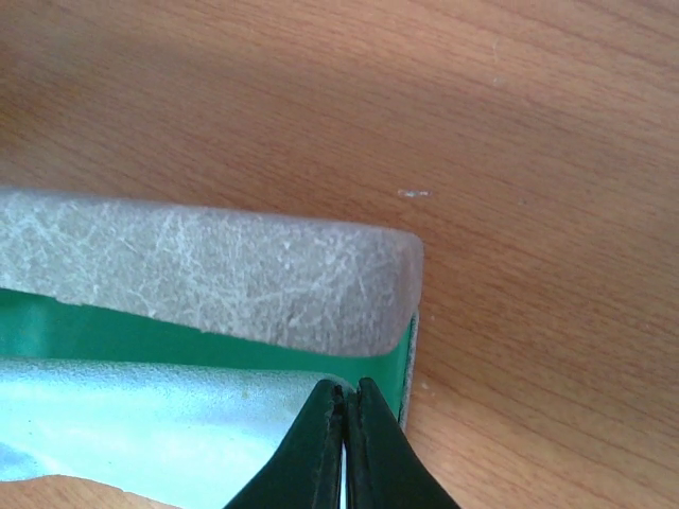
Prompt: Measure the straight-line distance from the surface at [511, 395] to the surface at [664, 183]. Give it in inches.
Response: ~2.9 in

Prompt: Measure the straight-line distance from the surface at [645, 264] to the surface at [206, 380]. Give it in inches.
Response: ~4.9 in

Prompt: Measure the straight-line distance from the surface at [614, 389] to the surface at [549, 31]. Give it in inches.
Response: ~4.3 in

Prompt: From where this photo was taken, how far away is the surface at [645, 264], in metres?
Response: ~0.116 m

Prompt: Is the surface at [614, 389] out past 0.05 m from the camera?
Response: Yes

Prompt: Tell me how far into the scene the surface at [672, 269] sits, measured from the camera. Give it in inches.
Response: ~4.5 in

